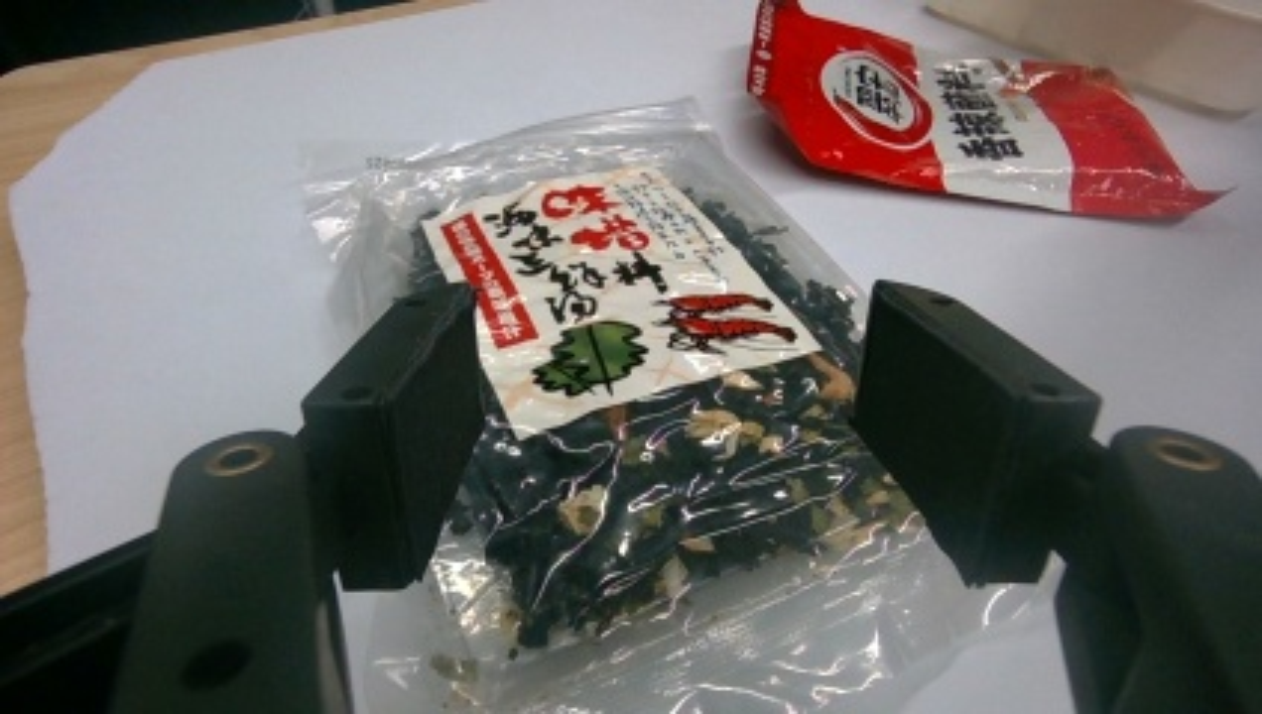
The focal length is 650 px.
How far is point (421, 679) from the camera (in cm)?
13.7
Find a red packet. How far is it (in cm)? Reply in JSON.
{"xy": [1028, 132], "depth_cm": 32.1}
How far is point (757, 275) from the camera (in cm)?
22.5
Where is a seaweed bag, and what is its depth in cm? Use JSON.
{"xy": [686, 534], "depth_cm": 15.8}
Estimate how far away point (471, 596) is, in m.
0.148
